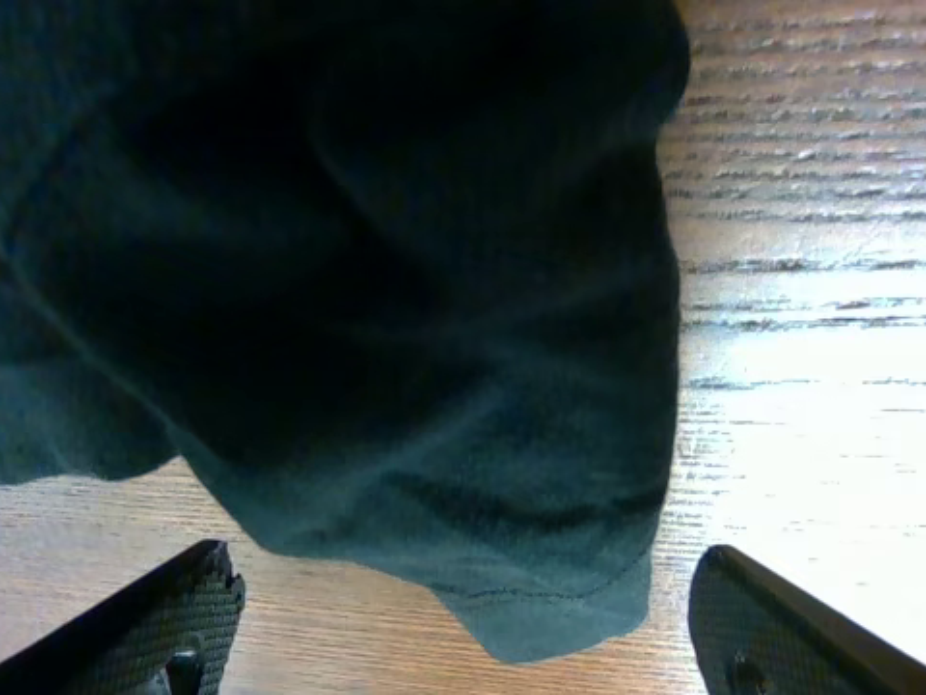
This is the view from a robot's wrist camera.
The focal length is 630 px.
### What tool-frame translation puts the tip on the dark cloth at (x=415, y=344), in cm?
0.6 left, 3.7 up, 0.3 forward

